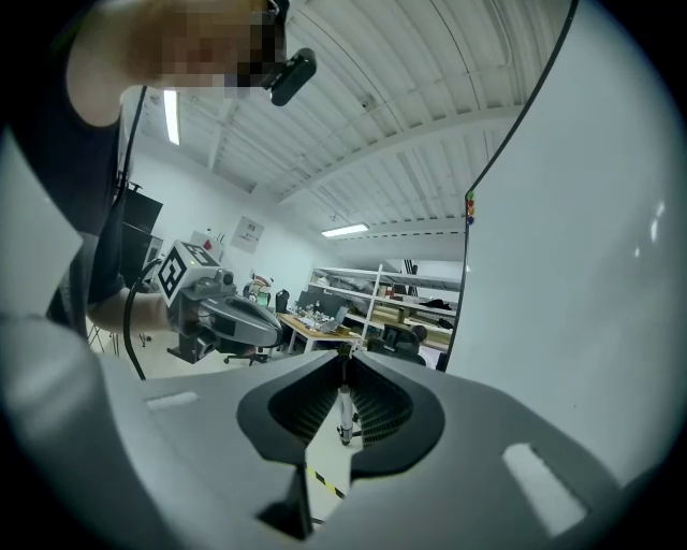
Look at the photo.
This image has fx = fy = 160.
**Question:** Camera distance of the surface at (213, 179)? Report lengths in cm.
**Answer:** About 218.8 cm.

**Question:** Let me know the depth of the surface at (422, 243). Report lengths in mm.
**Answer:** Approximately 2958 mm.

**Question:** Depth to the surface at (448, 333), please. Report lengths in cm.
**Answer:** Estimated at 171.3 cm.

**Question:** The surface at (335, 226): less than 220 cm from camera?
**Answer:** No.

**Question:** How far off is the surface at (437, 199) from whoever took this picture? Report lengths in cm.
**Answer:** Looks like 197.0 cm.

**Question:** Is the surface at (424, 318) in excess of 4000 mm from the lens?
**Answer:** No.

